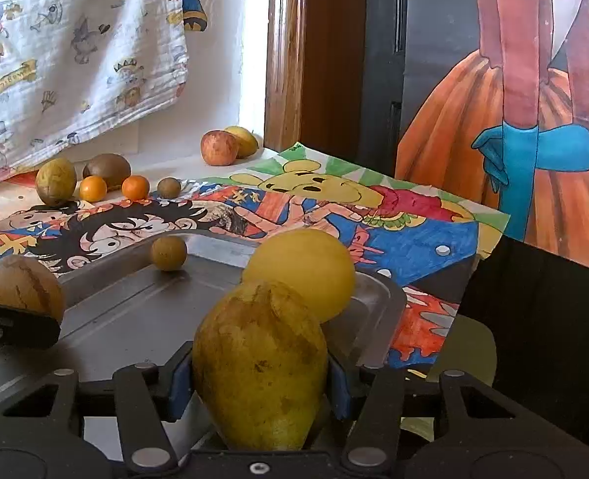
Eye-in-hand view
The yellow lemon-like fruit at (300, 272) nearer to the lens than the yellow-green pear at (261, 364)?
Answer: No
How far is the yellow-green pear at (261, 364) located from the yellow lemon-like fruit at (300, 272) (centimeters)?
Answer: 8.4
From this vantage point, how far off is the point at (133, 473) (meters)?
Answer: 0.046
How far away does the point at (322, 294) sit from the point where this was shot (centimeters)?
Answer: 17.9
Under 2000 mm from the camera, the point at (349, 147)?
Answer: Yes
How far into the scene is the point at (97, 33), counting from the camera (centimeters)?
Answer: 39.7
